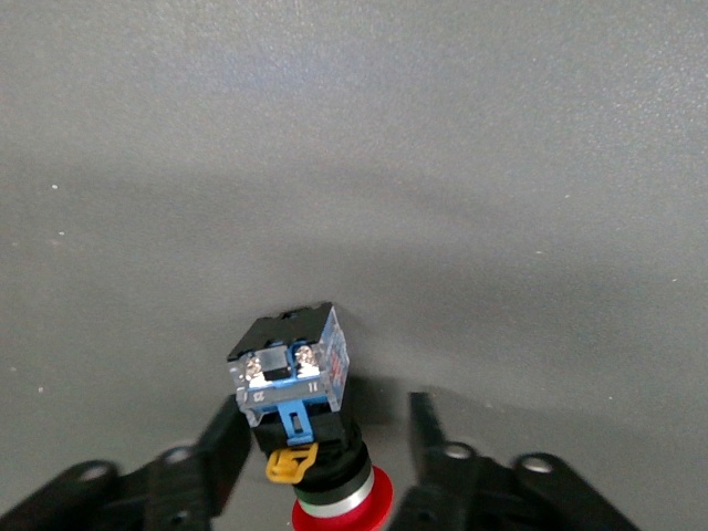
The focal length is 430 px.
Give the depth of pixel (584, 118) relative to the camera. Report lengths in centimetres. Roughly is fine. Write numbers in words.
Thirteen centimetres

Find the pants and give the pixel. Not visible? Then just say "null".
null

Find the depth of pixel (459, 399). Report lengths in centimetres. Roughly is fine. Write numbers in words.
Seventeen centimetres

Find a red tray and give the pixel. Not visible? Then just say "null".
null

